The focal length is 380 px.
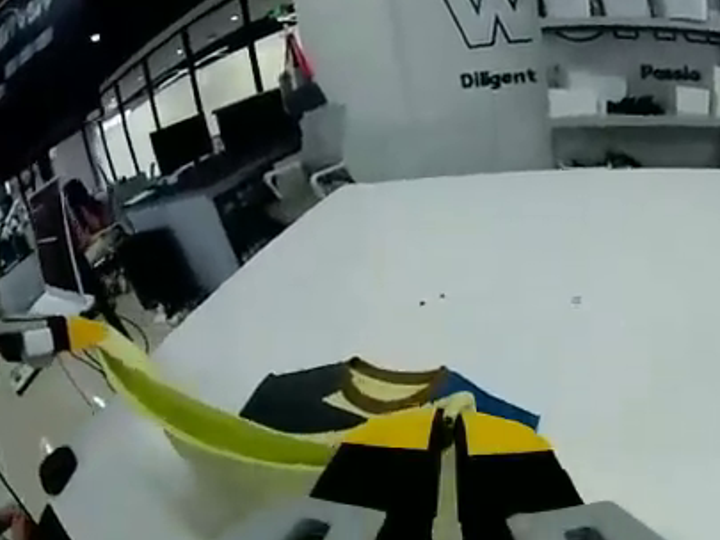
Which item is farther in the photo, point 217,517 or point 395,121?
point 395,121

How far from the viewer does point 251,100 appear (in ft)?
11.005

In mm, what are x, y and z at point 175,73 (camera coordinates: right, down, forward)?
(-2455, -2316, 3827)

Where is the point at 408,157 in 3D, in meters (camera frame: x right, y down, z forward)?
(0.150, -0.367, 1.174)

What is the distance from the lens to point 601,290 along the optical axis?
1.498 ft

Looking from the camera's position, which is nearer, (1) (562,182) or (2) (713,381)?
(2) (713,381)

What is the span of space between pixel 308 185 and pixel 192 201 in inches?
30.65

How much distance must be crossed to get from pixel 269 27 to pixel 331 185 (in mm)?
2307

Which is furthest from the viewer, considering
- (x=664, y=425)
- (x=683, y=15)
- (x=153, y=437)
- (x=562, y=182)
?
(x=683, y=15)

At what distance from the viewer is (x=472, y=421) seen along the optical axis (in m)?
0.096

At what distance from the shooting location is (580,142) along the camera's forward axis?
206.8 cm

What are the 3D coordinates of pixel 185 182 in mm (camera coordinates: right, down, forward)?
(-1315, -605, 2514)

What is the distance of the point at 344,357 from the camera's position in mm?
505

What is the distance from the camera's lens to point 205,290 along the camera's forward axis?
8.345 ft

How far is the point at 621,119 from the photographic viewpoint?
4.827ft

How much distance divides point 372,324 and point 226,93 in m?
4.014

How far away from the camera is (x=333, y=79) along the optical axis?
2.446 m

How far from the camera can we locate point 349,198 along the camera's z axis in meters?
1.109

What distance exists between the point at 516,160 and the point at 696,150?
137.2 cm

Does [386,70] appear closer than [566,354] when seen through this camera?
No

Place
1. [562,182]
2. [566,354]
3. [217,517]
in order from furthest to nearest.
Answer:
[562,182] > [566,354] > [217,517]

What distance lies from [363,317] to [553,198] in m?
0.522

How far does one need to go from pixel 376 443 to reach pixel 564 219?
710mm
